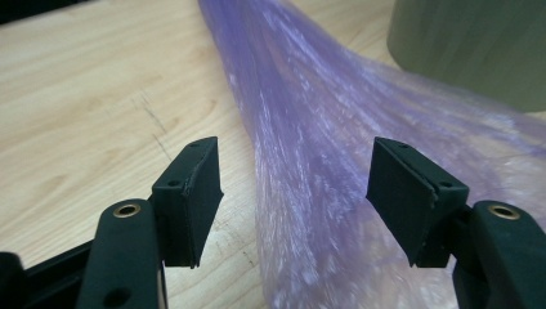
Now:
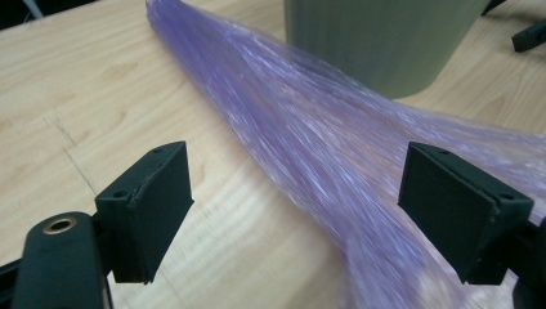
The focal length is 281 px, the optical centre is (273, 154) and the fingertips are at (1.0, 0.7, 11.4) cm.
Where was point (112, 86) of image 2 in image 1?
[199, 70]
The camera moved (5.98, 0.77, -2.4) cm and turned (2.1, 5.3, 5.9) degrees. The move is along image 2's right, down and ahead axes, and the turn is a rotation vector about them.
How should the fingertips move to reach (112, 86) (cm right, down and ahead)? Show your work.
Same point in image 1: (199, 70)
Lens distortion: small
Without the rotation = (199, 70) rotated by (-2.1, -5.3, -5.9) degrees = (163, 88)
Disparity in x = 163 - 112 = 51 px
Pixels from centre = 163 - 273 = -110 px
Depth = (focal length · move right - pixels from centre · move ahead) / disparity = (281 · 5.98 - (-110) · (-2.4)) / 51 = (1680.38 - 264) / 51 = 1416.38 / 51 = 27.8 cm
Right of the camera = (x - centre x) · depth / focal length = (112 - 273) · 27.8 / 281 = -15.9 cm
Down from the camera = (y - centre y) · depth / focal length = (86 - 154) · 27.8 / 281 = -6.7 cm
From the fingertips = (right, down, depth) - fingertips = (-15.9, -6.7, 27.8) - (1.0, 0.7, 11.4) = (-16.9, -7.4, 16.4) cm
Between the fingers? no
